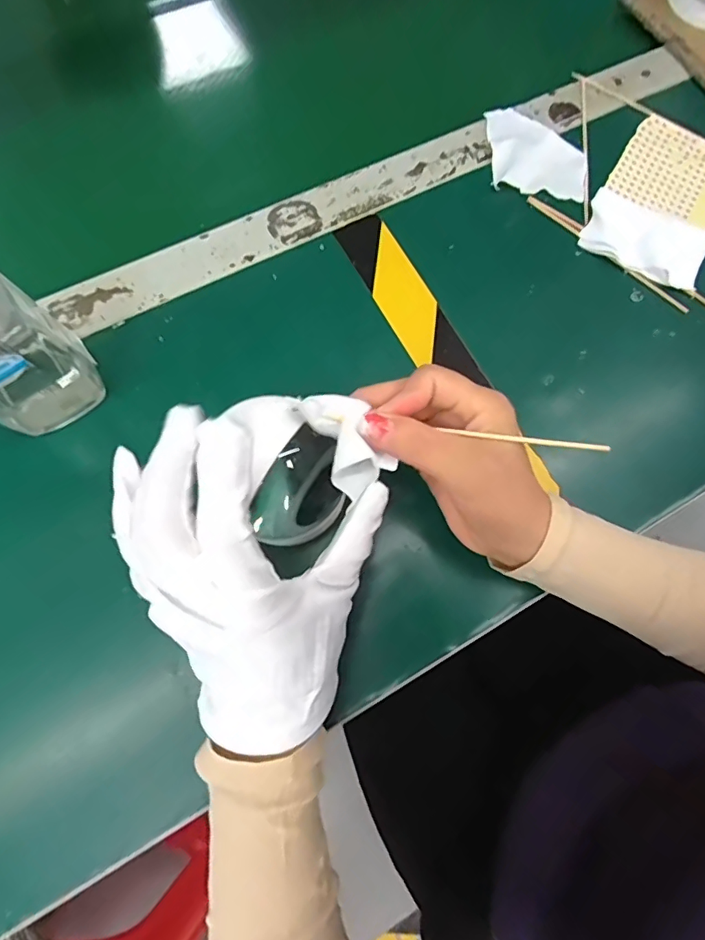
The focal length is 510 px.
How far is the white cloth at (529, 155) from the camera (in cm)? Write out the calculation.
Edges: (491, 156), (585, 156)
Real span ≈ 7.3 cm
Span in pixels = 585 - 491 = 94 px
Depth = focal length × real span / span in pixels = 510 × 7.3 / 94 = 39.6 cm
